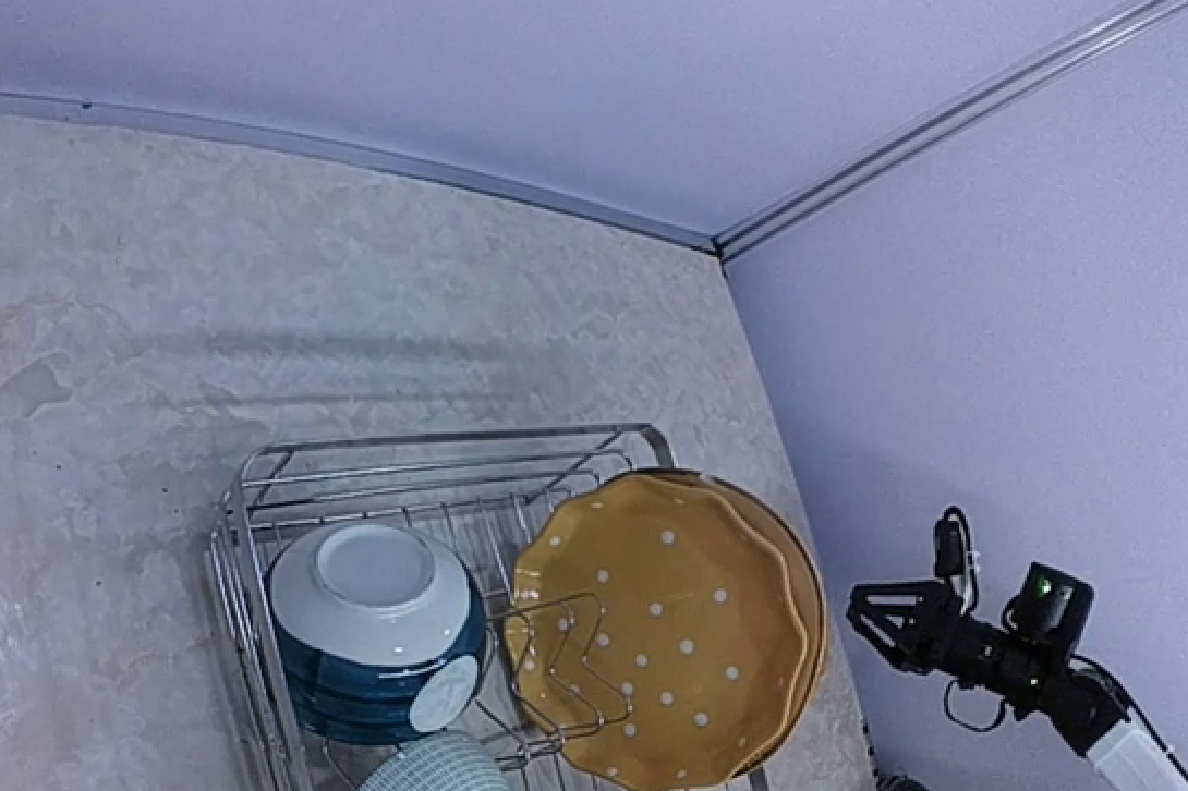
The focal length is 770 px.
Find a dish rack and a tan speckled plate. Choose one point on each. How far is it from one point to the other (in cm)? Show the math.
Dish rack: at (478, 491), depth ≈ 54.4 cm
Tan speckled plate: at (700, 641), depth ≈ 43.9 cm
Offset across the image ≈ 16.1 cm
Depth offset = 54.4 - 43.9 = 10.5 cm
Straight-line distance = sqrt(offset across the image^2 + depth offset^2) = sqrt(16.1^2 + 10.5^2) = 19.2 cm
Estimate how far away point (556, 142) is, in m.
0.680
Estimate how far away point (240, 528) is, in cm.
31.7
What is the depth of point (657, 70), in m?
0.602
